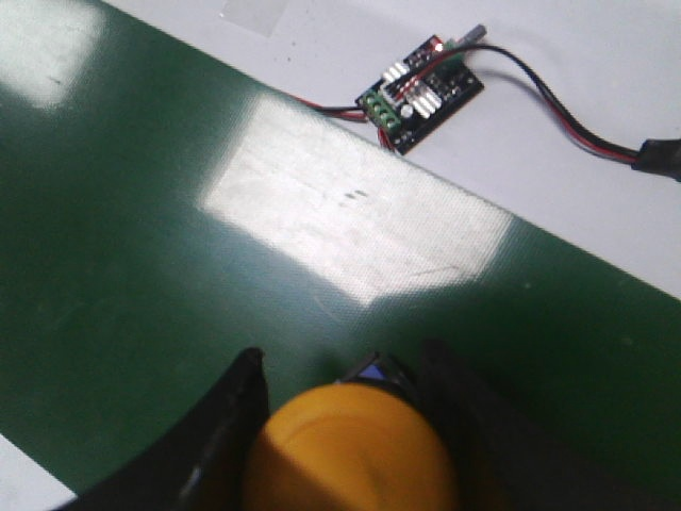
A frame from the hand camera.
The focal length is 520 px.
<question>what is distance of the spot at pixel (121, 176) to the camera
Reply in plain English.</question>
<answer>Its depth is about 187 mm.</answer>
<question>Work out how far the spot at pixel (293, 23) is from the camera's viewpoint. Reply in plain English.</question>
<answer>Maybe 264 mm.</answer>
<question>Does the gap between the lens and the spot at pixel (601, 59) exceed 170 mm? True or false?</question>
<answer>true</answer>
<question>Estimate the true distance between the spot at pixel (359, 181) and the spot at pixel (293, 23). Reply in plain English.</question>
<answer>Approximately 132 mm.</answer>
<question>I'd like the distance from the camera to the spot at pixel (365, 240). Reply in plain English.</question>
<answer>It's about 169 mm away.</answer>
